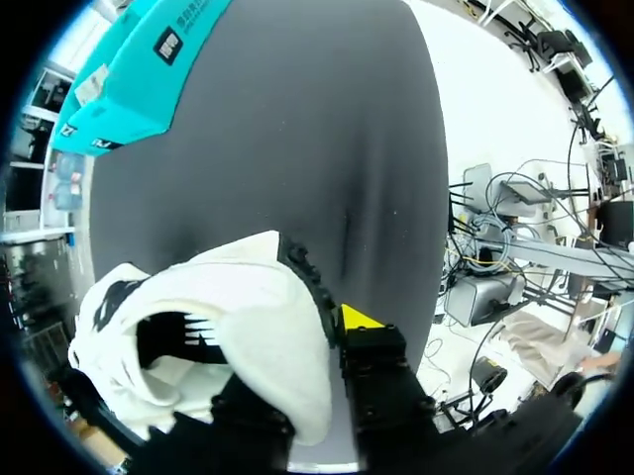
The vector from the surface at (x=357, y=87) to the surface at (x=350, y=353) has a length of 29cm.
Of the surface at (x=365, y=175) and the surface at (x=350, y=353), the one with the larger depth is the surface at (x=365, y=175).
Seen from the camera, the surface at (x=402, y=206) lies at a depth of 24cm.
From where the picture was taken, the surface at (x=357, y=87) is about 23cm away.
